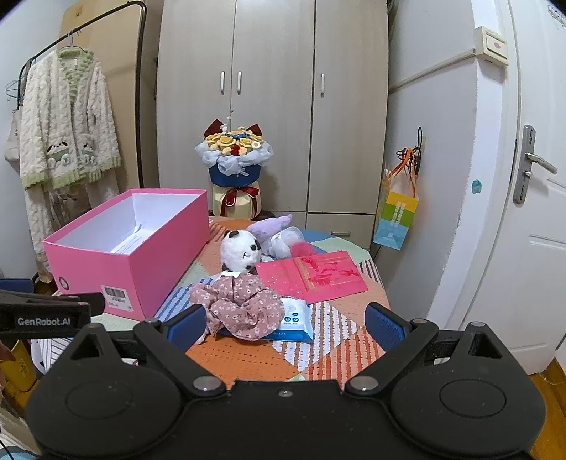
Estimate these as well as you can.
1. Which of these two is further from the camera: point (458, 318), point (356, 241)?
point (356, 241)
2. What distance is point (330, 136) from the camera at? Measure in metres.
~1.14m
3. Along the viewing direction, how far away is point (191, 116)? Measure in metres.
~1.07m
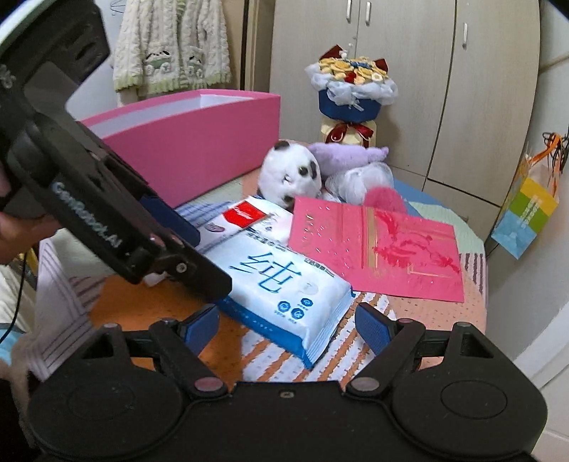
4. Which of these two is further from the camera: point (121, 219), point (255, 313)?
point (255, 313)
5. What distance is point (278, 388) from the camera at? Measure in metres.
~0.06m
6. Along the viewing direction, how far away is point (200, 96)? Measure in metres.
~0.46m
